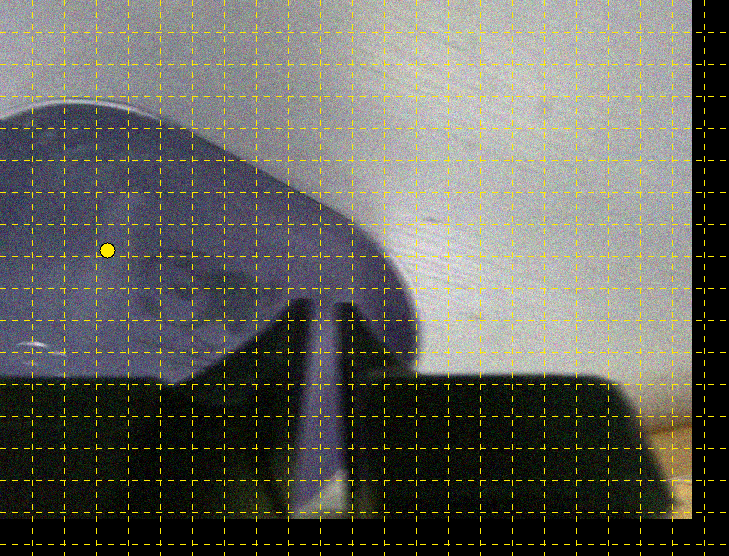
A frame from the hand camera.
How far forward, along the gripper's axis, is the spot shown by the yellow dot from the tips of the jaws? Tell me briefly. About 1.8 centimeters along the axis.
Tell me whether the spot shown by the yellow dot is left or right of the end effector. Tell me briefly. From what I can see, left.
